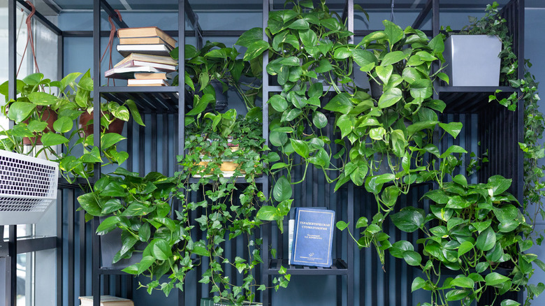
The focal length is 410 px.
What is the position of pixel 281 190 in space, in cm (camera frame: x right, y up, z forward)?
(4, -15, 167)

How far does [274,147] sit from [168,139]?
584 millimetres

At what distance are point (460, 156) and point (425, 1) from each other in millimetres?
849

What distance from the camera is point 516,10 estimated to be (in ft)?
5.74

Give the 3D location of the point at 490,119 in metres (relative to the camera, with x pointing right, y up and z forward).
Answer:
(1.07, 0.16, 2.01)

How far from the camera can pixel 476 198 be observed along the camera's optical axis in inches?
63.1

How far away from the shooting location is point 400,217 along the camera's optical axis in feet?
5.72

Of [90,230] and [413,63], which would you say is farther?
[90,230]

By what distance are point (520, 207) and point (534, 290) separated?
0.34 m

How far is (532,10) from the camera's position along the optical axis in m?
2.27

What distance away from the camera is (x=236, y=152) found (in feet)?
5.48

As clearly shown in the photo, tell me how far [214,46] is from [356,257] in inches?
52.5

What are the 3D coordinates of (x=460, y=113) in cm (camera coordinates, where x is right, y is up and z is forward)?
(100, 21, 218)

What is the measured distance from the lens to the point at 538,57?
2.23 metres

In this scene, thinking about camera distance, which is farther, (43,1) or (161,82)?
(43,1)

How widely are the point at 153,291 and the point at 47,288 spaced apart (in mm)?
568

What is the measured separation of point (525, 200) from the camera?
179cm

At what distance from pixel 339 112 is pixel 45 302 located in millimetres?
1847

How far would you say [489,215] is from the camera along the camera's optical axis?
1690 millimetres

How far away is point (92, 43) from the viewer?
2.27 meters

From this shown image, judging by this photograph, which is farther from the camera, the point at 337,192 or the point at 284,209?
the point at 337,192
